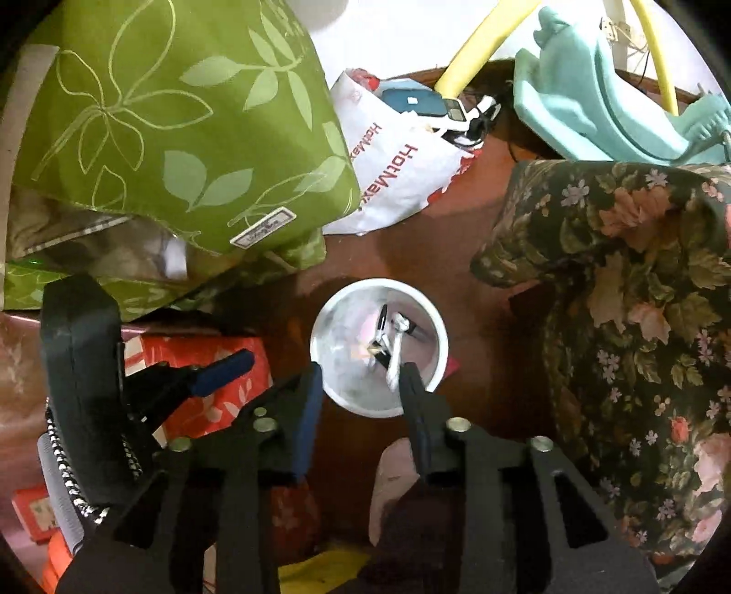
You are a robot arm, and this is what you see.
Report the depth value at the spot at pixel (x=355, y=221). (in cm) 53.9 centimeters
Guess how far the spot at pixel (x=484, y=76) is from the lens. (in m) 0.486 meters
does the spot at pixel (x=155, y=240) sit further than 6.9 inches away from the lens yes
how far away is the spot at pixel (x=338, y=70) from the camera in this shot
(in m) 0.473 meters
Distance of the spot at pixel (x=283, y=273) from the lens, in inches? 22.9 inches
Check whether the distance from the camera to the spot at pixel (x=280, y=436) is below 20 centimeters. yes
